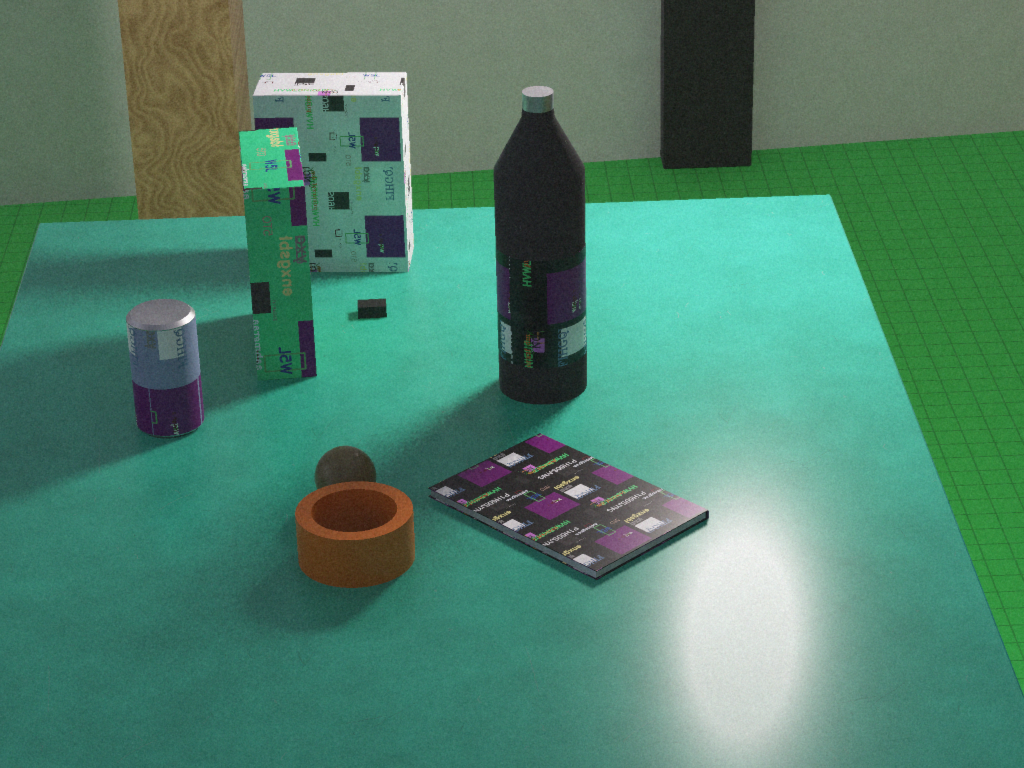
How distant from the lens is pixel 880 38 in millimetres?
5304

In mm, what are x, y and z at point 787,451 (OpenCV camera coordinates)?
(261, 64, 2423)

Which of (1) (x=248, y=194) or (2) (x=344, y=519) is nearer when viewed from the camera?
(2) (x=344, y=519)

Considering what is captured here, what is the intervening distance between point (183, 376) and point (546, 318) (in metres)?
0.354

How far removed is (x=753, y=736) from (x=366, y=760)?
304 mm

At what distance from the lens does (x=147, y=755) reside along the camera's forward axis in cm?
200.6

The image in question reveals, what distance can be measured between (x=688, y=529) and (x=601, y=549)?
93 mm

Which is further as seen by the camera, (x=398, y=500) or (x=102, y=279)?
(x=102, y=279)

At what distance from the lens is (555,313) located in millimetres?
2476

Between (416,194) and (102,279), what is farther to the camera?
(416,194)

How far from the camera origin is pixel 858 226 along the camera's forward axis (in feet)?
16.446

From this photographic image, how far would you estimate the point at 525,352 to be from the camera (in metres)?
2.497

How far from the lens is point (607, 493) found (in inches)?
92.12

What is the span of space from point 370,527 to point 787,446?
1.371 feet

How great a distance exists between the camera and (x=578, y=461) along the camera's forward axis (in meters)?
2.395

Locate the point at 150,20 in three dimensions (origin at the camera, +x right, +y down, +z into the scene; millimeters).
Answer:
(-565, -568, 3995)

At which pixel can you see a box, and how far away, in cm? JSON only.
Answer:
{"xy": [348, 164], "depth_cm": 275.0}

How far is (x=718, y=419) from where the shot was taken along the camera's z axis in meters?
2.484

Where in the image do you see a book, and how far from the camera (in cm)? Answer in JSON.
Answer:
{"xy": [568, 505], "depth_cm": 232.2}
